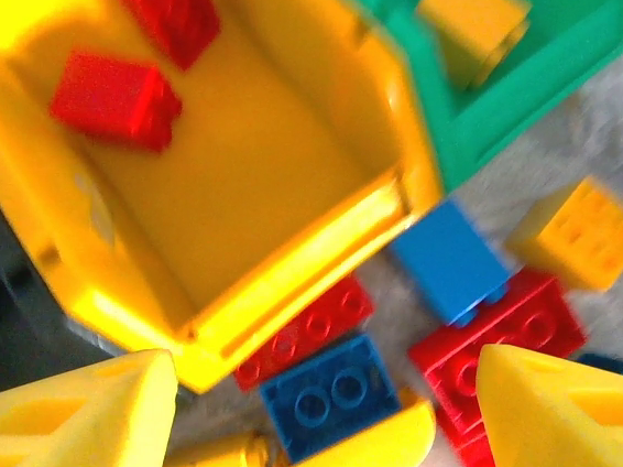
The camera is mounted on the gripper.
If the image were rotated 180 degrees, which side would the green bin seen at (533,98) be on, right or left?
left
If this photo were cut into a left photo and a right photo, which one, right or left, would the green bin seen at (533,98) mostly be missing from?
left
